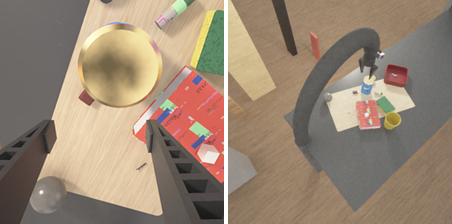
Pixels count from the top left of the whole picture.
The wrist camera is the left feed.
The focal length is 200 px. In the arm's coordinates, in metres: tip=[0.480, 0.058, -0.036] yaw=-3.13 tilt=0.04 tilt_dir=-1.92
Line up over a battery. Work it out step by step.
Battery: pixel (175, 10)
Spot straight below the gripper: (104, 101)
Error right in the image: about 0.080 m
Error up in the image: about 0.072 m
Image right, in the arm's axes = (cos(yaw), sin(yaw)) = (cos(-3.13), sin(-3.13)) = (-1.000, -0.012)
Image up, in the arm's axes = (-sin(yaw), cos(yaw)) = (0.012, -1.000)
Move = error right * image right + error up * image up = 0.080 * (-1.000, -0.012) + 0.072 * (0.012, -1.000) = (-0.079, -0.073) m
Goal = tip + move = (0.480, 0.058) + (-0.079, -0.073) = (0.401, -0.015) m
Length of the move = sqrt((-0.079)^2 + (-0.073)^2) = 0.108 m
Lined up to begin with (within 0.02 m)? 0.108 >= 0.02, so no
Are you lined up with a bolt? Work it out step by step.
Bolt: pixel (140, 167)
Spot straight below the gripper: (104, 101)
Error right in the image: about 0.052 m
Error up in the image: about -0.170 m
Image right, in the arm's axes = (cos(yaw), sin(yaw)) = (cos(-3.13), sin(-3.13)) = (-1.000, -0.012)
Image up, in the arm's axes = (-sin(yaw), cos(yaw)) = (0.012, -1.000)
Move = error right * image right + error up * image up = 0.052 * (-1.000, -0.012) + (-0.170) * (0.012, -1.000) = (-0.054, 0.169) m
Goal = tip + move = (0.480, 0.058) + (-0.054, 0.169) = (0.426, 0.227) m
Length of the move = sqrt((-0.054)^2 + 0.169^2) = 0.177 m
Lined up (within 0.02 m)? 0.177 >= 0.02, so no
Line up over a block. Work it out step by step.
Block: pixel (208, 153)
Spot straight below the gripper: (104, 101)
Error right in the image: about 0.139 m
Error up in the image: about -0.109 m
Image right, in the arm's axes = (cos(yaw), sin(yaw)) = (cos(-3.13), sin(-3.13)) = (-1.000, -0.012)
Image up, in the arm's axes = (-sin(yaw), cos(yaw)) = (0.012, -1.000)
Move = error right * image right + error up * image up = 0.139 * (-1.000, -0.012) + (-0.109) * (0.012, -1.000) = (-0.140, 0.107) m
Goal = tip + move = (0.480, 0.058) + (-0.140, 0.107) = (0.340, 0.165) m
Length of the move = sqrt((-0.140)^2 + 0.107^2) = 0.176 m
Lined up to begin with (within 0.02 m)? 0.176 >= 0.02, so no
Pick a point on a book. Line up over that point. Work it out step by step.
Book: pixel (204, 123)
Spot straight below the gripper: (104, 101)
Error right in the image: about 0.134 m
Error up in the image: about -0.071 m
Image right, in the arm's axes = (cos(yaw), sin(yaw)) = (cos(-3.13), sin(-3.13)) = (-1.000, -0.012)
Image up, in the arm's axes = (-sin(yaw), cos(yaw)) = (0.012, -1.000)
Move = error right * image right + error up * image up = 0.134 * (-1.000, -0.012) + (-0.071) * (0.012, -1.000) = (-0.135, 0.069) m
Goal = tip + move = (0.480, 0.058) + (-0.135, 0.069) = (0.345, 0.127) m
Length of the move = sqrt((-0.135)^2 + 0.069^2) = 0.152 m
Lined up to begin with (within 0.02 m)? 0.152 >= 0.02, so no
